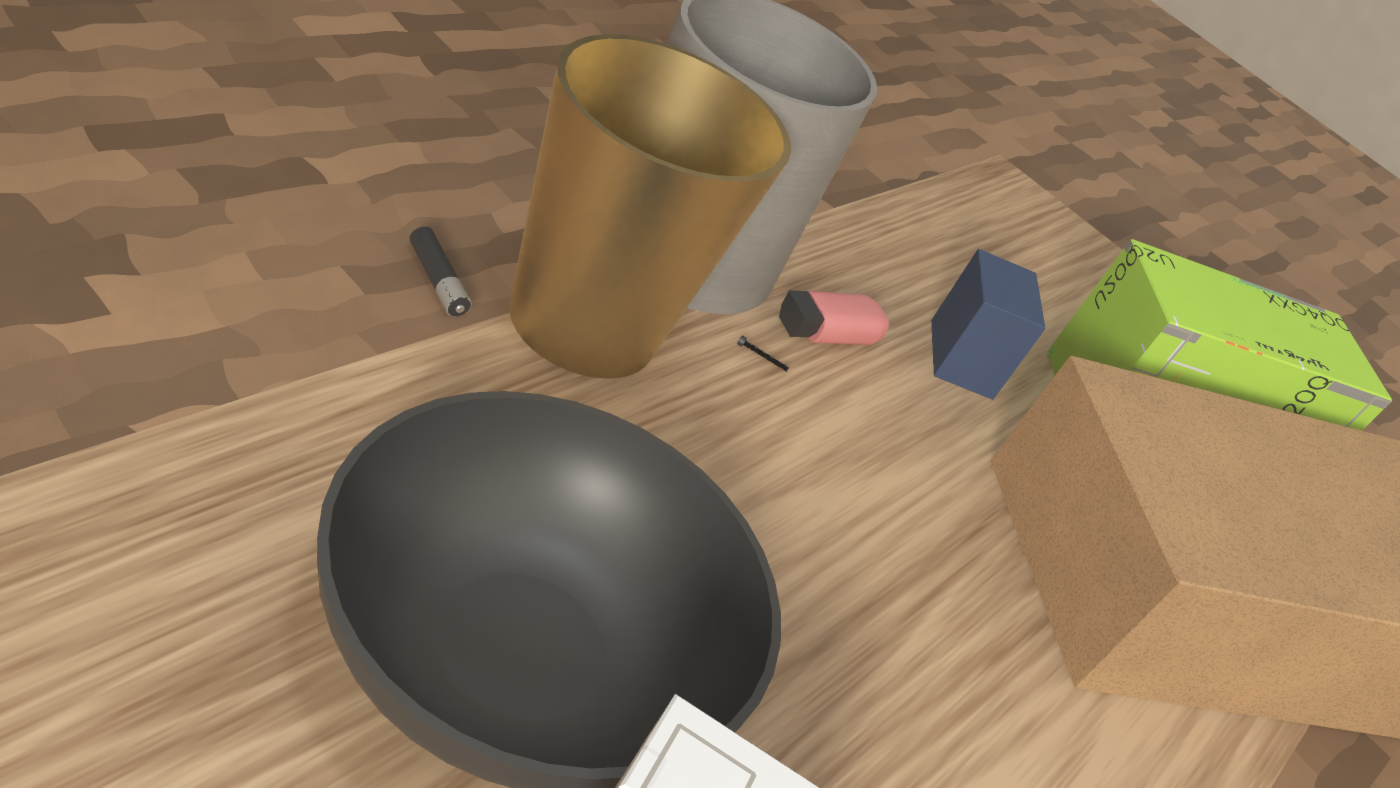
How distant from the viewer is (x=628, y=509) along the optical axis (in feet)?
1.395

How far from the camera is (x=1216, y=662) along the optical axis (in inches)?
18.69

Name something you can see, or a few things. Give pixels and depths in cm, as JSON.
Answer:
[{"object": "bowl", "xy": [540, 586], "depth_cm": 41.0}, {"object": "cup", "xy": [632, 206], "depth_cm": 43.6}]

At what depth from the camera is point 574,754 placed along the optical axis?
36.6cm

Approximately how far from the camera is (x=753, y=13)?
1.836ft

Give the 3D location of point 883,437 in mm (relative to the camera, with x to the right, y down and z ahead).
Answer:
(80, 19, 547)

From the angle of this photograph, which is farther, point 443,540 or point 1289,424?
point 1289,424

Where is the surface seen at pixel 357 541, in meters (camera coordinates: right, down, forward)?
(-0.102, 0.044, 0.373)

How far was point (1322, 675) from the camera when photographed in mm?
489

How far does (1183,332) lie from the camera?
0.561 metres

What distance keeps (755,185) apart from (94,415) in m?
0.230

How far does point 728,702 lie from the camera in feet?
1.215

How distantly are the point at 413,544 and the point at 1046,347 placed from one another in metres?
0.384

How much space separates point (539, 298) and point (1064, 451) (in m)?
0.221

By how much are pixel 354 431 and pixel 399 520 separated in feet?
0.183

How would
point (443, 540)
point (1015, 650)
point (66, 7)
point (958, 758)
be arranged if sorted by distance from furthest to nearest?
1. point (66, 7)
2. point (1015, 650)
3. point (958, 758)
4. point (443, 540)

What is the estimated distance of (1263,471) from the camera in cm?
51.3

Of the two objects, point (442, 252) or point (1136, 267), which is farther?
point (1136, 267)
